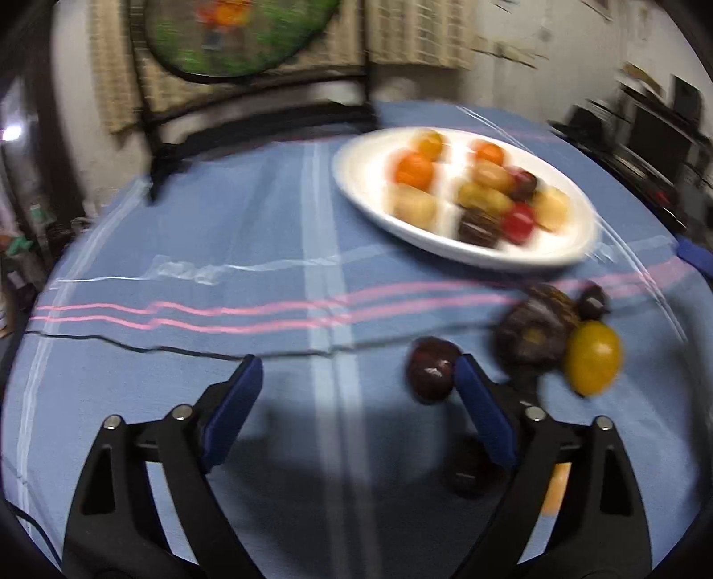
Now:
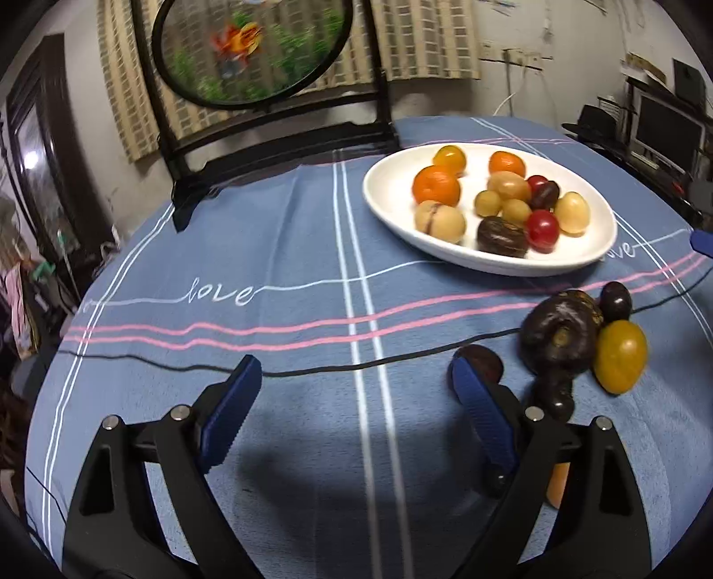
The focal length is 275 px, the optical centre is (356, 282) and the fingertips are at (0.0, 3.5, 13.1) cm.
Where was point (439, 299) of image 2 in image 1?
[409, 287]
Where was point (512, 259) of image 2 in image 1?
[486, 251]
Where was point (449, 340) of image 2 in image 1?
[417, 330]
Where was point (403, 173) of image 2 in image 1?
[379, 155]
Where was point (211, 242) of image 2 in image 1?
[180, 218]
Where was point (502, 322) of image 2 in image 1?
[473, 315]
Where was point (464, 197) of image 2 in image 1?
[440, 184]
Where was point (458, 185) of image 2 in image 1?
[434, 170]
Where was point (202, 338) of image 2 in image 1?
[167, 318]
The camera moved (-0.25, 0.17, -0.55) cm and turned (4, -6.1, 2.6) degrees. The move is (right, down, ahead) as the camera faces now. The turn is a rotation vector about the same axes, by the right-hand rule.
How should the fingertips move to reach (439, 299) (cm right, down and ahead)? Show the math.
In image 1: (409, 287)
Lens distortion: small
Corrected for the turn = (409, 287) rotated by (-4, 6.1, -2.6) degrees = (441, 304)
Shift in y = 304 - 299 = 5 px, too small to triangulate
Depth ≈ 17.4 cm
Right of the camera ≈ 5.5 cm
Down from the camera ≈ 1.1 cm
Offset = (right, down, depth) - fingertips = (5.5, 1.1, 17.4) - (0.0, 3.5, 13.1) = (5.5, -2.4, 4.3) cm
Between the fingers? no
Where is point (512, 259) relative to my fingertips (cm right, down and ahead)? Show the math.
In image 1: (486, 251)
Lens distortion: too large to triangulate
Depth ≈ 14.3 cm
Right of the camera ≈ 9.2 cm
Down from the camera ≈ -1.3 cm
Offset = (right, down, depth) - fingertips = (9.2, -1.3, 14.3) - (0.0, 3.5, 13.1) = (9.2, -4.8, 1.2) cm
Between the fingers? no
